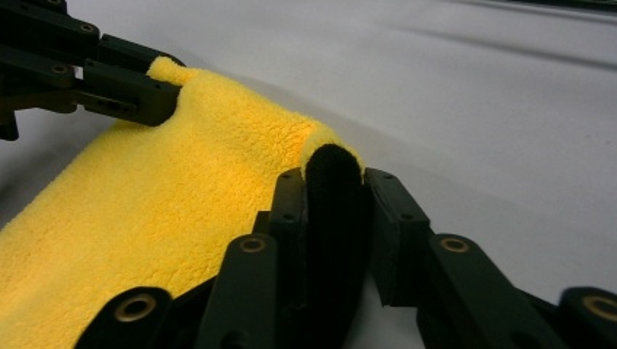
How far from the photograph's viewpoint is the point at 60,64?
0.425ft

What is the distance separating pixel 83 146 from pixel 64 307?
0.120 meters

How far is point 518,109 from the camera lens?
0.112 meters

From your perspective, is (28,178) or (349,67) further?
(28,178)

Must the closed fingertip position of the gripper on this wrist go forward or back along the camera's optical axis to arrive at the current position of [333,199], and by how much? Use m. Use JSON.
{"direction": "back", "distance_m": 0.024}

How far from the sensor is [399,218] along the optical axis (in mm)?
72

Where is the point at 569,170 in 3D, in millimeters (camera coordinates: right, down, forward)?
(82, -1, 98)

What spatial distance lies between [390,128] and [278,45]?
8.2 centimetres

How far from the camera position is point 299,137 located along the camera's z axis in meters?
0.108

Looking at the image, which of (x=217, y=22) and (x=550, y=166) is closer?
(x=550, y=166)

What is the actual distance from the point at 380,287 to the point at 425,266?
17 mm

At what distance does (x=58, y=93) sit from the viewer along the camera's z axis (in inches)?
5.10

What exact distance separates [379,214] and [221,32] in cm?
16.1

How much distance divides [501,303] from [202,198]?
10.2 cm

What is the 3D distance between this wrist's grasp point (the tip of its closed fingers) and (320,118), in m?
0.041

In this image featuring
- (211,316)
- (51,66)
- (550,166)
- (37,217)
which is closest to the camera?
(211,316)

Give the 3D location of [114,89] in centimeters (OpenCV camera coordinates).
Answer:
(-8.6, -3.8, 13.9)

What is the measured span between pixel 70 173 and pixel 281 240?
15.3cm

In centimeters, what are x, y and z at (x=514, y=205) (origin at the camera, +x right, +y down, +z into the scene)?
(6.5, 1.0, 9.9)

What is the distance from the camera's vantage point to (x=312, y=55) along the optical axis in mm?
157

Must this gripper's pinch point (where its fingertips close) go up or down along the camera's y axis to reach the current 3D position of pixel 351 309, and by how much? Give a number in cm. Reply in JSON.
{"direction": "down", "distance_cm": 3.0}

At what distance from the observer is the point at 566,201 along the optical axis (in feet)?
0.312

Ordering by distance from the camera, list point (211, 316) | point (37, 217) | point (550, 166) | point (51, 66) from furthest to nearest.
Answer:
point (37, 217) → point (51, 66) → point (550, 166) → point (211, 316)

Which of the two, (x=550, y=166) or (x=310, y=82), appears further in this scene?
(x=310, y=82)

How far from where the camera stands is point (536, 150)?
4.10 inches

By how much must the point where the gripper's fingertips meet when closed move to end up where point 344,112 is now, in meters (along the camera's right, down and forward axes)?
(0.007, -0.033, 0.024)

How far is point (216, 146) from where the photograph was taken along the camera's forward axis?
0.436ft
